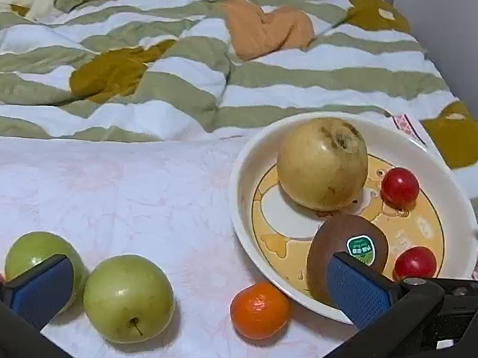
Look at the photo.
Operator: Is the width of the small orange located at (259, 310) smaller than 1.5 centimeters? (Y/N)
Robot: N.
Operator: Would a person carrying the green apple located at (129, 298) over to the cream bowl located at (458, 210) have to move it toward the right or the left side of the photo?
Robot: Right.
Operator: Given that the green apple located at (129, 298) won't move, must the small orange located at (259, 310) go left or right to reach it?
Robot: Left.
Operator: Ignoring horizontal offset, is the cream bowl located at (458, 210) down or up from the green apple located at (129, 298) in the frame?
Robot: Up.
Operator: quick one: in the image, would the cream bowl located at (458, 210) go down or up to get to the small orange located at (259, 310)?
Robot: Down.
